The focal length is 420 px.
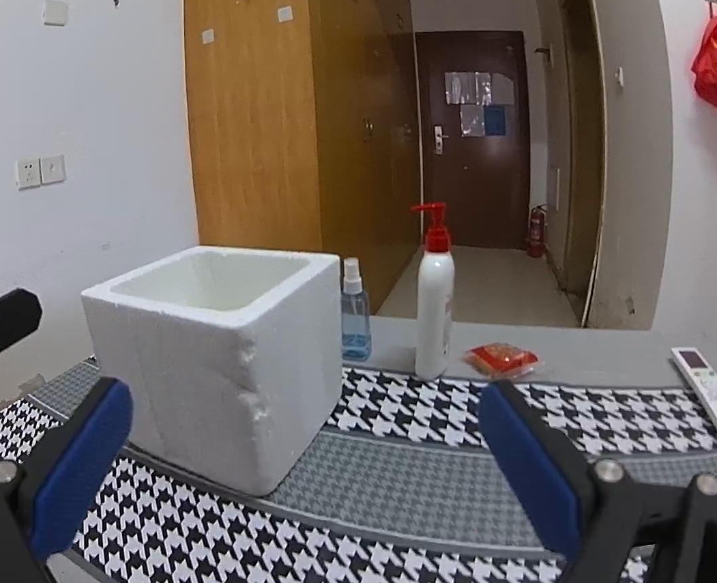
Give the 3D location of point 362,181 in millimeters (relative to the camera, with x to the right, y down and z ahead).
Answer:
(26, -546, 2051)

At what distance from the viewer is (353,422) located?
16.21 inches

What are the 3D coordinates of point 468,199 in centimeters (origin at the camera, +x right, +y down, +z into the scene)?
(105.0, -84.5, 379.4)

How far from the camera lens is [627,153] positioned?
1.435 meters

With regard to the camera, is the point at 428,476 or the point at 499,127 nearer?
the point at 428,476

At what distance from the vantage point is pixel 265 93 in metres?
1.441

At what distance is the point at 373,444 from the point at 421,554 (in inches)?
5.30

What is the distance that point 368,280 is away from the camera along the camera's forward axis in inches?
90.16

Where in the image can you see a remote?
(710, 388)

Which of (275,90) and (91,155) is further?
(275,90)

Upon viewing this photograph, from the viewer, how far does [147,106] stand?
51.99 inches

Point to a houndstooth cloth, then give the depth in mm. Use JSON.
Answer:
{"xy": [372, 569], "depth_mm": 245}

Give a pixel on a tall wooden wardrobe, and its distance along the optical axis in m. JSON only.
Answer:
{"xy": [277, 69], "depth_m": 1.394}

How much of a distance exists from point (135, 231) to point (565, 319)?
233.5 cm

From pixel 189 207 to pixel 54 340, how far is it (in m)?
0.830

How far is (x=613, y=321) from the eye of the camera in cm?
163.6

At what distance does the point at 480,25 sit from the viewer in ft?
10.429

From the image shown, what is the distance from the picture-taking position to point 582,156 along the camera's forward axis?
2376 millimetres

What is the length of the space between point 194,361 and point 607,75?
2.119 meters

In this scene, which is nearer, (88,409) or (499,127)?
(88,409)

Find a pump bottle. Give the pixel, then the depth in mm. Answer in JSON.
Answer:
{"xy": [435, 302], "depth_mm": 448}
